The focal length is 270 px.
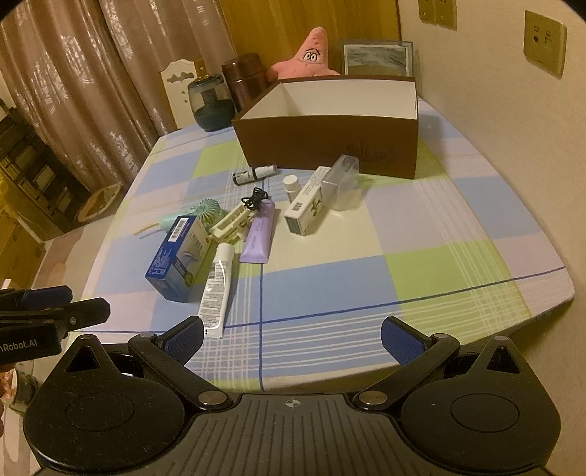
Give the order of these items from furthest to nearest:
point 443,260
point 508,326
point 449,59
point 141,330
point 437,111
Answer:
1. point 437,111
2. point 449,59
3. point 141,330
4. point 443,260
5. point 508,326

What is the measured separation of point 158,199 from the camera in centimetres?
57.0

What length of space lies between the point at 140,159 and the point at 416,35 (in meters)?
1.883

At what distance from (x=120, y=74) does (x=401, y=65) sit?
1.597 m

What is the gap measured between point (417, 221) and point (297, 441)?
39.4cm

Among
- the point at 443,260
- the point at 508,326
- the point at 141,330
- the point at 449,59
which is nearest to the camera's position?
the point at 508,326

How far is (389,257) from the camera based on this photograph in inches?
13.96

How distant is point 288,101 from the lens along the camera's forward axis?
0.639 meters

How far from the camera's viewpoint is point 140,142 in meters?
1.585

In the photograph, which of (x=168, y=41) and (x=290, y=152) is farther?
(x=168, y=41)

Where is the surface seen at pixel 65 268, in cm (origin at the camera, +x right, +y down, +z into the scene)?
(-103.8, 6.5, 93.9)

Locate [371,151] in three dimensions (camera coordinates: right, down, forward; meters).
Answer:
(0.134, -0.173, 0.423)

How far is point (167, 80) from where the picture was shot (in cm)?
111.5

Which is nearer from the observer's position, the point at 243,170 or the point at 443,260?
the point at 443,260

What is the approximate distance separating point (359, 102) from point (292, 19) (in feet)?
1.091

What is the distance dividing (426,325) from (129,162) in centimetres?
210.7

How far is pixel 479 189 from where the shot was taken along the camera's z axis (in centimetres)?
39.1

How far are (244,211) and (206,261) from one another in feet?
0.332

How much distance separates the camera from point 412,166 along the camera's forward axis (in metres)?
0.415

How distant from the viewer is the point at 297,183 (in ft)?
1.400

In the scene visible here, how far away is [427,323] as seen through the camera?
0.287 meters

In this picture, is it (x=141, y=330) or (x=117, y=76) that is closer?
(x=141, y=330)

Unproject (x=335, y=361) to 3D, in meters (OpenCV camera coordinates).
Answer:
(0.049, 0.119, 0.287)
